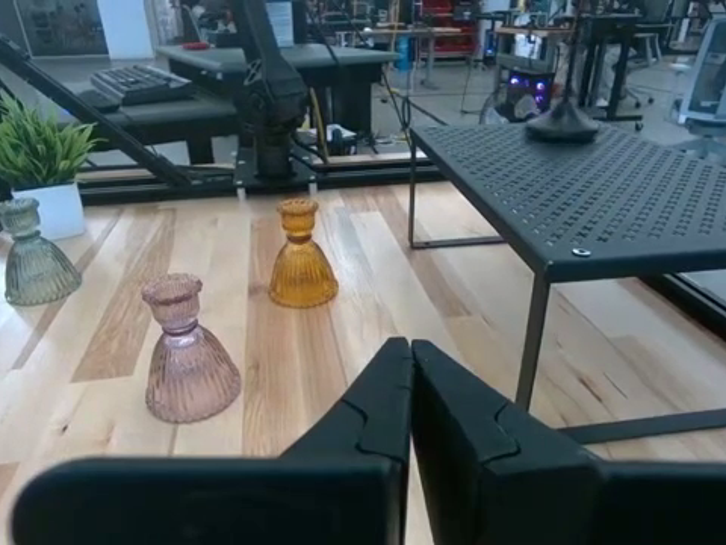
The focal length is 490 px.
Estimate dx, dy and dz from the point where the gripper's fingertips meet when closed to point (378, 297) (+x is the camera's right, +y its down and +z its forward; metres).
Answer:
(0.004, 0.005, 0.368)

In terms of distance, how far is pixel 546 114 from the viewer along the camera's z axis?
47.5 cm

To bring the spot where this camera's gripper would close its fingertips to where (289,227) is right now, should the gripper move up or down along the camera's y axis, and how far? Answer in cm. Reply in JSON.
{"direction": "up", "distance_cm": 6.0}

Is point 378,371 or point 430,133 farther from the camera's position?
point 430,133

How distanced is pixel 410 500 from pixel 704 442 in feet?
0.651

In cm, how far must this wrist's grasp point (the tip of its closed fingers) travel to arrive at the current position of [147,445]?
27.4

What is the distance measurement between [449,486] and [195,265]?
19.91 inches

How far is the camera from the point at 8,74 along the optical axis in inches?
24.50

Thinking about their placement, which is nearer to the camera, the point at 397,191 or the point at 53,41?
the point at 397,191

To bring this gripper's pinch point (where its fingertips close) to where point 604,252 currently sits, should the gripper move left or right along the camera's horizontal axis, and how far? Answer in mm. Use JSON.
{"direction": "right", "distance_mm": 117}

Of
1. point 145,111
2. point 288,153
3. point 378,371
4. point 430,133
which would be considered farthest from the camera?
point 145,111

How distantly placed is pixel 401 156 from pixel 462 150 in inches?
15.77

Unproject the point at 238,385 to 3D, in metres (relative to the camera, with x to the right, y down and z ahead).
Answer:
(-0.093, 0.083, 0.365)

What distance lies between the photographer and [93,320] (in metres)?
0.446

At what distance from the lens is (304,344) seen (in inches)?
16.30

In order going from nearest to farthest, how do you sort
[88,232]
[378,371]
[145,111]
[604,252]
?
[378,371] < [604,252] < [88,232] < [145,111]

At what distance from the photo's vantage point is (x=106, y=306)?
0.466 meters

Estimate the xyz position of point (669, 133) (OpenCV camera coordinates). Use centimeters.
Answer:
(212.9, -96.2, 339.6)

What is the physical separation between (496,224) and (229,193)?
509 mm

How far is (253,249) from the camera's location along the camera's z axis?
1.878 feet

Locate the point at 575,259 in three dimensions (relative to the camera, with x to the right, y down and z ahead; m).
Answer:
(0.109, -0.007, 0.252)

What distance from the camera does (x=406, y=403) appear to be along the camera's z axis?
0.242 ft

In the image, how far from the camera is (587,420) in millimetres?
335

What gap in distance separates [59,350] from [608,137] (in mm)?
534

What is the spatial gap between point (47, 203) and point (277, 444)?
444 millimetres

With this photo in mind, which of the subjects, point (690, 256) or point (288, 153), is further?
point (288, 153)

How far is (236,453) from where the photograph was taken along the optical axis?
313mm
